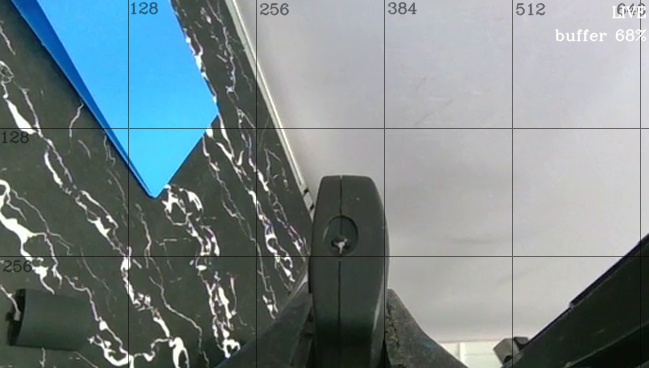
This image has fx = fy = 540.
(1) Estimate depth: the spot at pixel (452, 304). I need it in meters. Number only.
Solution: 0.898
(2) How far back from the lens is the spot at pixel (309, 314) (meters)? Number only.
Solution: 0.112
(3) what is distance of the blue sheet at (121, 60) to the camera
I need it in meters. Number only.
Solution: 0.487
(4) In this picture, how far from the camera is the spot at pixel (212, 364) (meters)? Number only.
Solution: 0.547
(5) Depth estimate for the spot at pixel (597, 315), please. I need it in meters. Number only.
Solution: 0.169
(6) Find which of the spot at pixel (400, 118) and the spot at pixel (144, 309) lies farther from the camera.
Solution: spot at pixel (400, 118)
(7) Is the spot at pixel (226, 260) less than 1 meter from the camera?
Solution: Yes
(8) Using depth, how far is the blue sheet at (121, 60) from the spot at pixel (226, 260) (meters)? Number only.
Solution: 0.232
